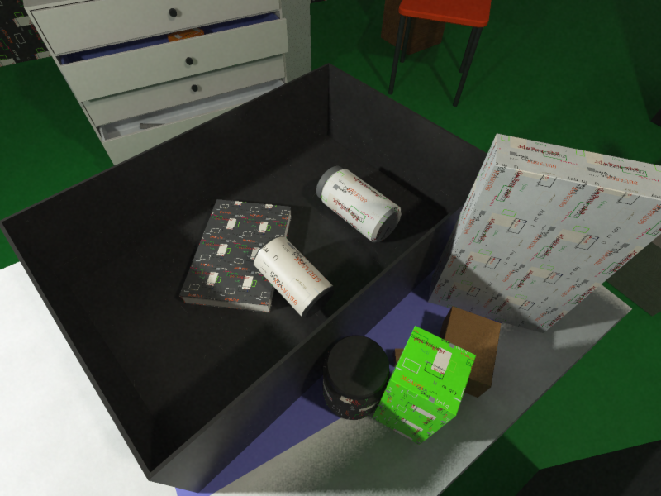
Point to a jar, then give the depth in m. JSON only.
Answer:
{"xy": [354, 377], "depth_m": 0.450}

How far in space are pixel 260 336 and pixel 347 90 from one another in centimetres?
49.5

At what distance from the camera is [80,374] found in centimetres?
55.2

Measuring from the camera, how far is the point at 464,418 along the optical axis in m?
0.53

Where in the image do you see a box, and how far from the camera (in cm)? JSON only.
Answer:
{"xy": [425, 386], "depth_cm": 38.3}

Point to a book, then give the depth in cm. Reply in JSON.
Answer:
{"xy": [233, 257], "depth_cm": 64.1}

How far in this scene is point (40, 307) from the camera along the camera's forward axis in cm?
61.2

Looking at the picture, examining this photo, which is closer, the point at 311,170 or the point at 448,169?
the point at 448,169

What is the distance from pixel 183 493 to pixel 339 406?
0.22 metres

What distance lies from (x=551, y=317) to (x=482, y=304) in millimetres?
98

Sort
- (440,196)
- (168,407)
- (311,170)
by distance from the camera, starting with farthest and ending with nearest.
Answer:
(311,170)
(440,196)
(168,407)

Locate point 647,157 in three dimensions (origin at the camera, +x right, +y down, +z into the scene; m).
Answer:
(1.638, -0.468, 1.964)

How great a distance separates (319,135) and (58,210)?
0.52m

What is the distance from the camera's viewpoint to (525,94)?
2278 mm

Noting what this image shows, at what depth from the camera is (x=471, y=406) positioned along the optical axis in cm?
53.8

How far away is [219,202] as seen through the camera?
0.71m

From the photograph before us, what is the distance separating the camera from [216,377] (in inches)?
21.67

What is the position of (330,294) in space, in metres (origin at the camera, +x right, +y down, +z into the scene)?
(-0.001, 0.071, 0.578)

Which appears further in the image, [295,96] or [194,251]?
[295,96]

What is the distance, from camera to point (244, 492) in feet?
1.55

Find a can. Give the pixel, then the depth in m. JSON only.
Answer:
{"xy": [293, 276], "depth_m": 0.558}
